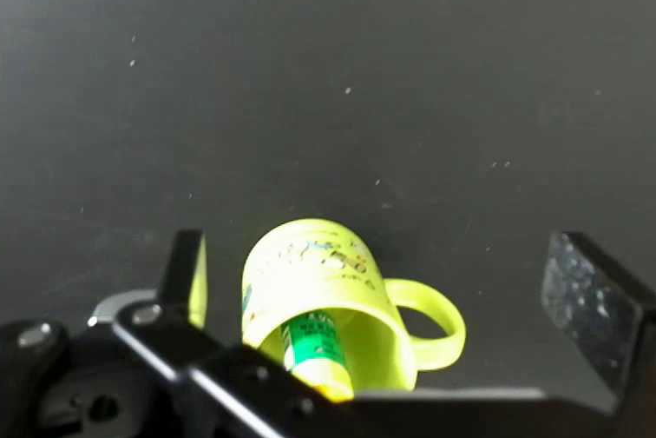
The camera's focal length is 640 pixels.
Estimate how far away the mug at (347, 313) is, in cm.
34.7
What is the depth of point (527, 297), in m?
0.416
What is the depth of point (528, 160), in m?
0.381
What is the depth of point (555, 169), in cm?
38.4
